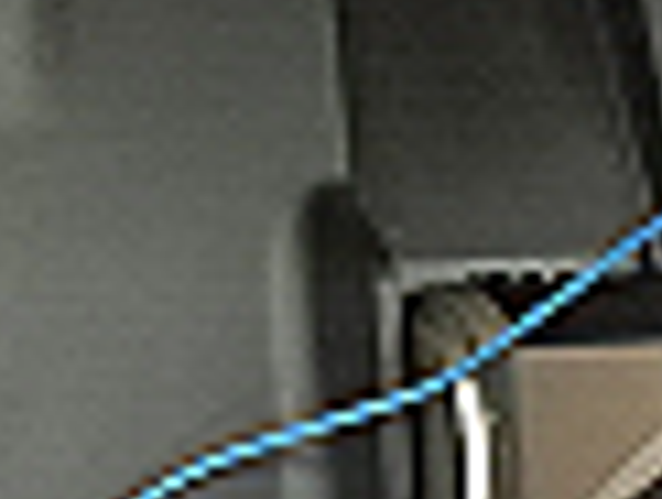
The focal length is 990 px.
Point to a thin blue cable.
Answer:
[385,406]

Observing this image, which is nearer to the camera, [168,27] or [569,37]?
[168,27]

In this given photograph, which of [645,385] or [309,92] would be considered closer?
[645,385]

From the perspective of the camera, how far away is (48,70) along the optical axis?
0.442m

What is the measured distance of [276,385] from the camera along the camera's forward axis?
42.9 cm

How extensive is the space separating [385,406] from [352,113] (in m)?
0.189

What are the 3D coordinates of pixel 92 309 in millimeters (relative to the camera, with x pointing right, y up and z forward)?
(-95, -23, 425)

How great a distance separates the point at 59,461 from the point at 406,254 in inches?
7.16

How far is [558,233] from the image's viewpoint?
1.733ft

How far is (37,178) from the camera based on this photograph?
432mm

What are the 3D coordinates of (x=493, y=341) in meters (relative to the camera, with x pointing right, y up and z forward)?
(0.058, -0.033, 0.349)

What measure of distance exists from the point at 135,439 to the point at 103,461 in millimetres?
14

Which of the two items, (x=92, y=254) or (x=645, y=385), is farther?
(x=92, y=254)

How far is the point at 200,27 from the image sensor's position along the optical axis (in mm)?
462

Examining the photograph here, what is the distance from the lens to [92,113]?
1.453ft

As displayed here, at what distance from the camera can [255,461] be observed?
0.414 metres

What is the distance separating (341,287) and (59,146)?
0.439 feet

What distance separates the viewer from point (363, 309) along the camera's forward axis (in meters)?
0.428
